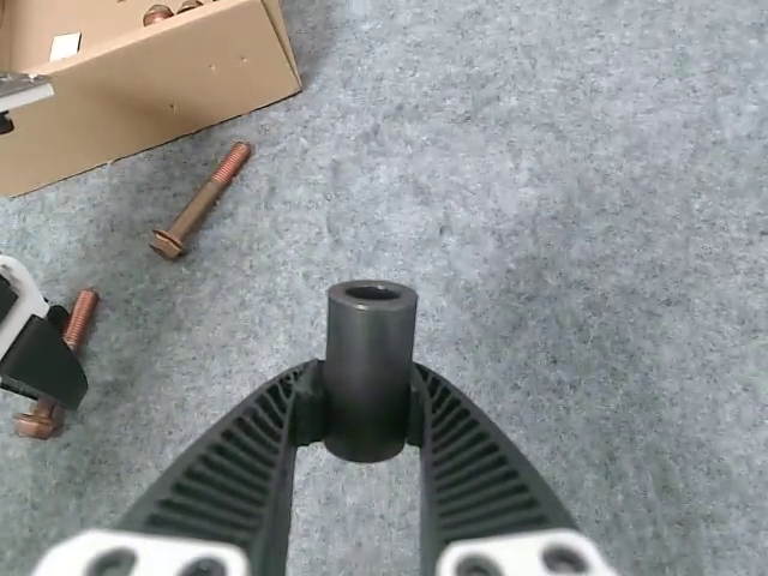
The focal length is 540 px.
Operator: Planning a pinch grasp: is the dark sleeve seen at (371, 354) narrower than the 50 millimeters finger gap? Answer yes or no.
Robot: yes
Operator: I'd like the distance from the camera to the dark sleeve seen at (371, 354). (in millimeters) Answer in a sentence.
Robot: Relative to the camera, the dark sleeve seen at (371, 354) sits at a depth of 114 millimeters.
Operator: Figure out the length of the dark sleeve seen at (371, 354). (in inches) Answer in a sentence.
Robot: The maximum extent of the dark sleeve seen at (371, 354) is roughly 1.6 inches.
